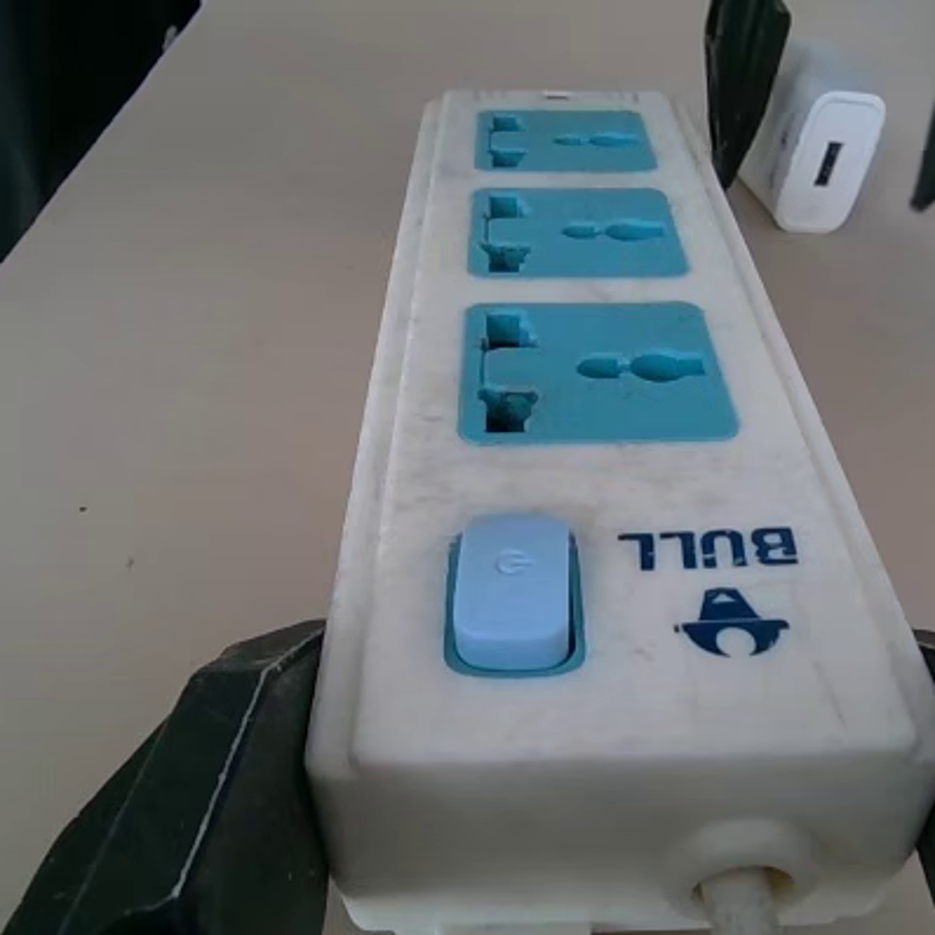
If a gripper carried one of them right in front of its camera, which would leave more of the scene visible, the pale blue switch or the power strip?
the pale blue switch
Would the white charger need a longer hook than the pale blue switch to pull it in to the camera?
yes
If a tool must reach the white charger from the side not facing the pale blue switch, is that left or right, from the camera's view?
right
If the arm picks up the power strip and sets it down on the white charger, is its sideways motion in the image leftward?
no
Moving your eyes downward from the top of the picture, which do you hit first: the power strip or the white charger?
the white charger
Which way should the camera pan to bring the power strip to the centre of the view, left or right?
right
